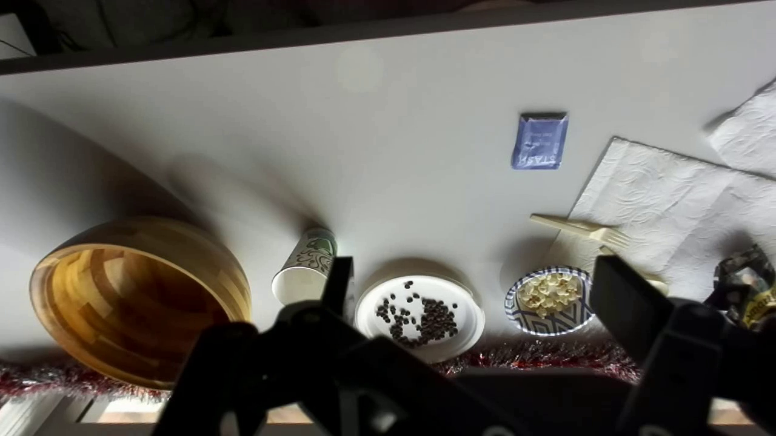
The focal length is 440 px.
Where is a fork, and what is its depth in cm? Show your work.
Location: (596, 232)
Edge pixels: (544, 215), (629, 242)
Apparent size = sqrt((629 - 544)**2 + (242 - 215)**2) = 89 px
True size ~ 13.5 cm
Depth = focal length * true size / apparent size = 440 * 13.5 / 89 = 66.7 cm
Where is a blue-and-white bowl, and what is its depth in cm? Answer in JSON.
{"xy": [570, 320], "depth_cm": 72.9}
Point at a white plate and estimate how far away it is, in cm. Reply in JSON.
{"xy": [432, 288], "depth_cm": 74.3}
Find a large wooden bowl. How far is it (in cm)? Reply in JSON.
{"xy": [141, 282], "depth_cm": 77.4}
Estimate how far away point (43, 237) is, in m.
0.749
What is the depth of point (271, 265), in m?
0.744
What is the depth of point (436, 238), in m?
0.688
